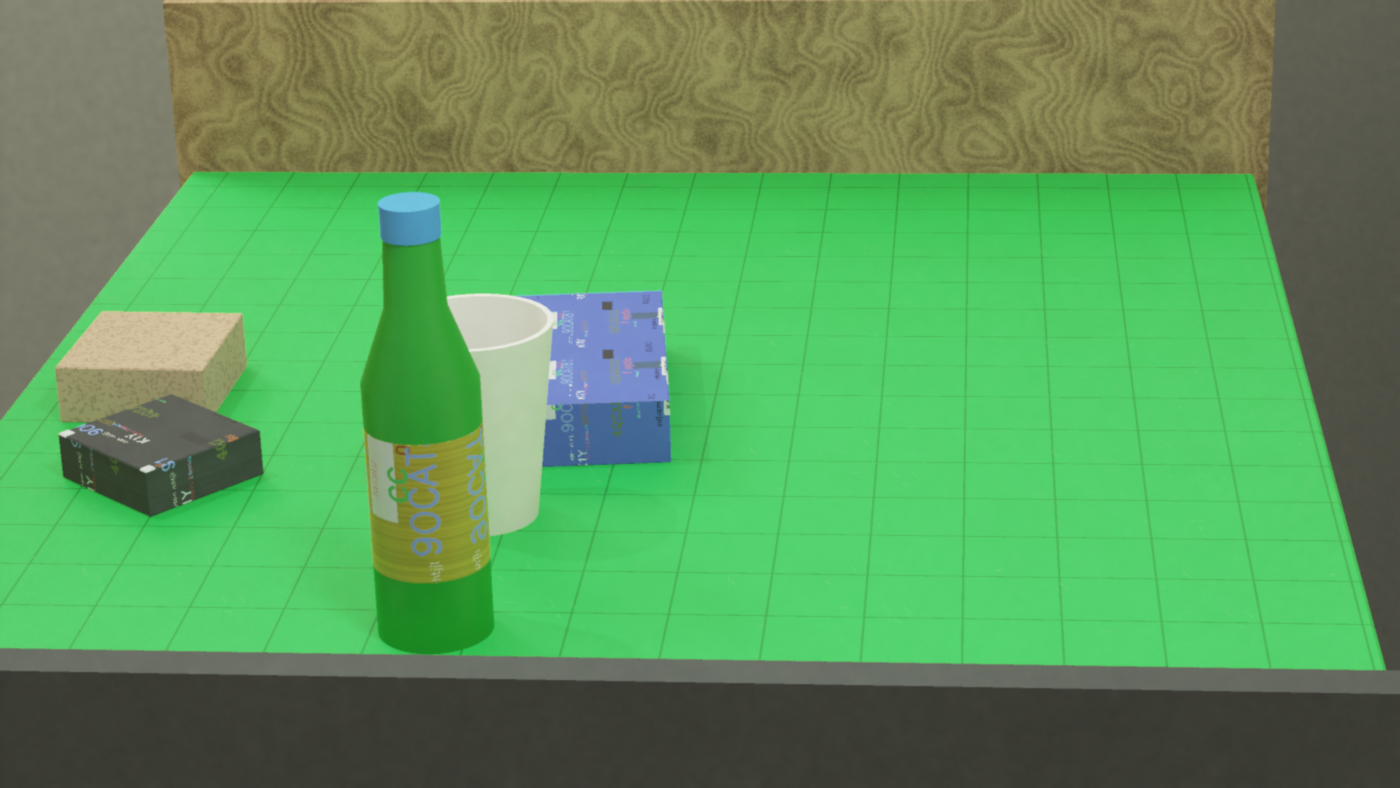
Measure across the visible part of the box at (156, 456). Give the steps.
Physical size ≈ 10.1 cm
Edge pixels: (79, 483), (247, 425)
Apparent size = √((247 - 79)² + (483 - 425)²) = 178 px
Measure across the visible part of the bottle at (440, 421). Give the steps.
Physical size ≈ 5.9 cm
Edge pixels: (363, 426), (482, 419)
Apparent size = √((482 - 363)² + (426 - 419)²) = 119 px
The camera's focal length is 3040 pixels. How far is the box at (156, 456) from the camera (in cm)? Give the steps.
Distance from the camera = focal length × physical size / apparent size = 3040 × 10.1 / 178 = 172.5 cm
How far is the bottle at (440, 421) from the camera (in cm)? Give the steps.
Distance from the camera = focal length × physical size / apparent size = 3040 × 5.9 / 119 = 150.7 cm
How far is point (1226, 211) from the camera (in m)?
2.153
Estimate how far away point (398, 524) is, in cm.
151.7
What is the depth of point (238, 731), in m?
1.229
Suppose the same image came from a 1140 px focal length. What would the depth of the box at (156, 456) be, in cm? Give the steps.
Distance from the camera = focal length × physical size / apparent size = 1140 × 10.1 / 178 = 64.7 cm
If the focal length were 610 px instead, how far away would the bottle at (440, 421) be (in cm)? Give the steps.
Distance from the camera = focal length × physical size / apparent size = 610 × 5.9 / 119 = 30.2 cm
